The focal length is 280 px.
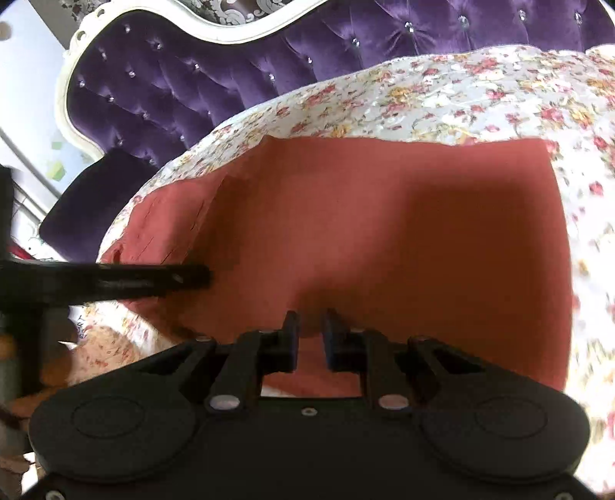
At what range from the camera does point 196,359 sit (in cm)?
7.2

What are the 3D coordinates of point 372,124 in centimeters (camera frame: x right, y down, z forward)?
(6.4, -13.2, 27.4)

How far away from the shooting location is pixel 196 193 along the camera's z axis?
348mm

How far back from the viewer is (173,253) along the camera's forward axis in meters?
0.29

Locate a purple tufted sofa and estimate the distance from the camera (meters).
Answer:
[185, 85], 0.549 meters

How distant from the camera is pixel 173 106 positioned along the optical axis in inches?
23.11

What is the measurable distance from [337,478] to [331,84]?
47.7cm

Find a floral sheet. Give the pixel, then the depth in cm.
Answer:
(442,92), 25.4 cm

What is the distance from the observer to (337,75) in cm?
43.9

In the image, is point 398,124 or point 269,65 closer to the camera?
point 398,124

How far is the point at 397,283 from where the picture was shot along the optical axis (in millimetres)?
151

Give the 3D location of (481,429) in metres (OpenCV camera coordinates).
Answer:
(0.034, 0.035, 0.041)

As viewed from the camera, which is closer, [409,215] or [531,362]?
[531,362]

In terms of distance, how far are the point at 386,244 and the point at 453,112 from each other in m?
0.17

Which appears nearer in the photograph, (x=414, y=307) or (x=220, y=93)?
(x=414, y=307)

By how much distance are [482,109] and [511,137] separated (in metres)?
0.05

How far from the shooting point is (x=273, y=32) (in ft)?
1.43

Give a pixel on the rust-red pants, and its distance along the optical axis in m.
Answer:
(404, 231), 0.164 m

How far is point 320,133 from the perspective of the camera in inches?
12.38

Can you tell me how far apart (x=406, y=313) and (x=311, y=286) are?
5.8cm
